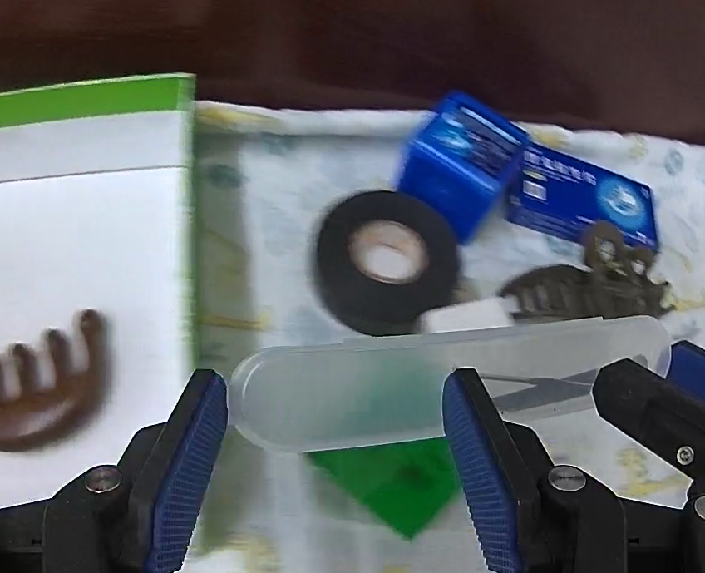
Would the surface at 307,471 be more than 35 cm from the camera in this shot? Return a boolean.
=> false
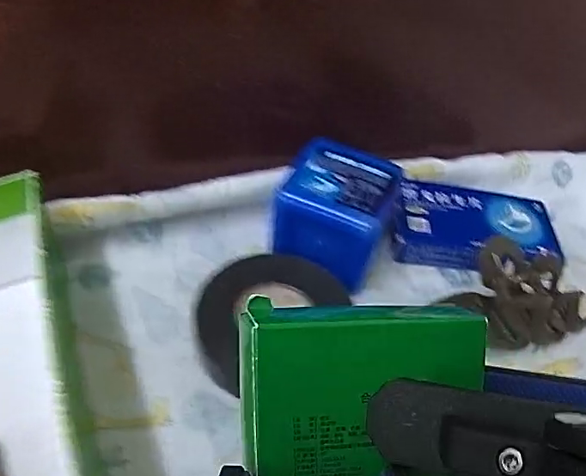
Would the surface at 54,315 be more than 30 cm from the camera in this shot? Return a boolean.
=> false
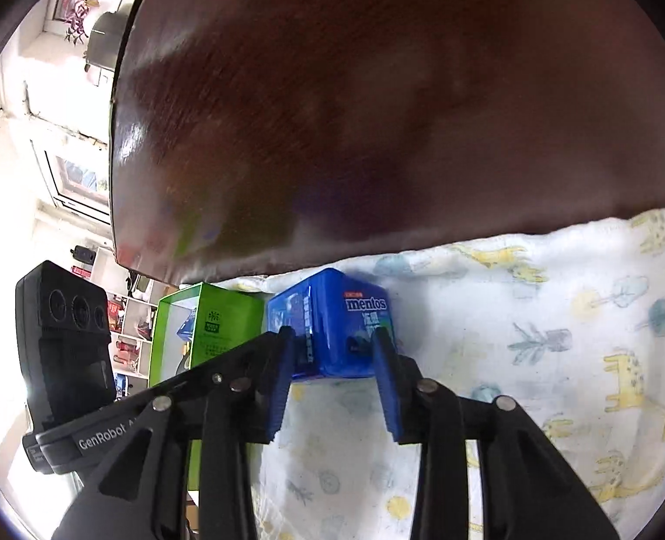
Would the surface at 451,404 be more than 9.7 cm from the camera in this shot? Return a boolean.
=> false
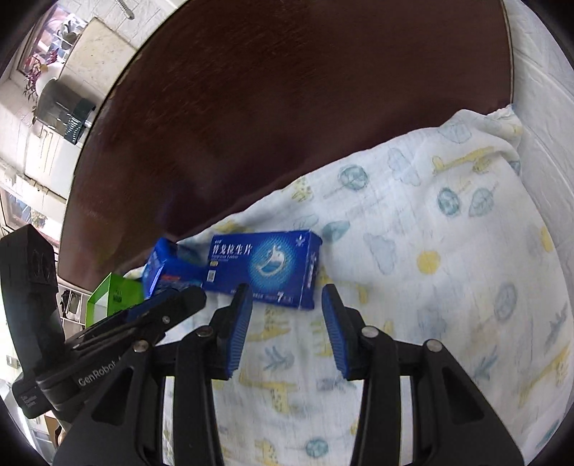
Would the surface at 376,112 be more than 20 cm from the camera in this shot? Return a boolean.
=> false
